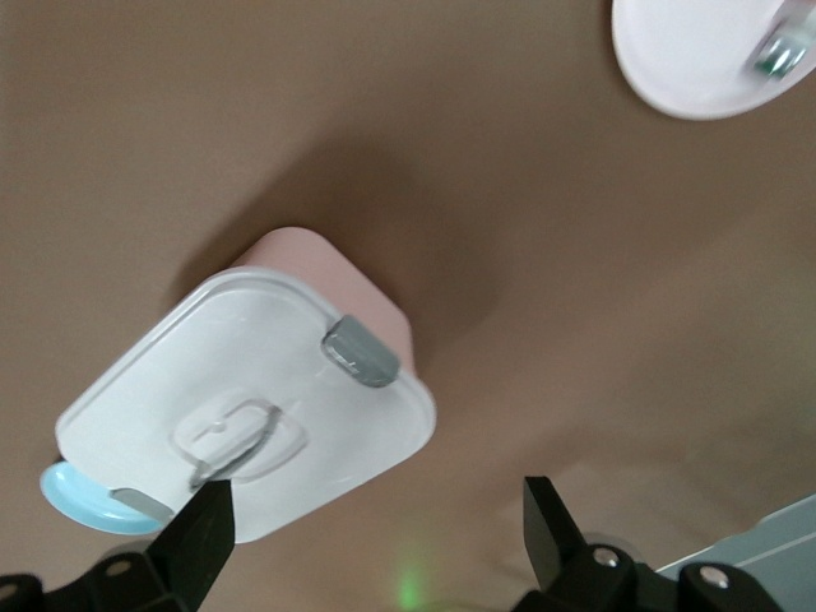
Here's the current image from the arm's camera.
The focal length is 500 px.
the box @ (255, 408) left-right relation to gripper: left
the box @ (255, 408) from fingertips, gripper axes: 0.118 m to the left, then 0.055 m down, then 0.251 m forward
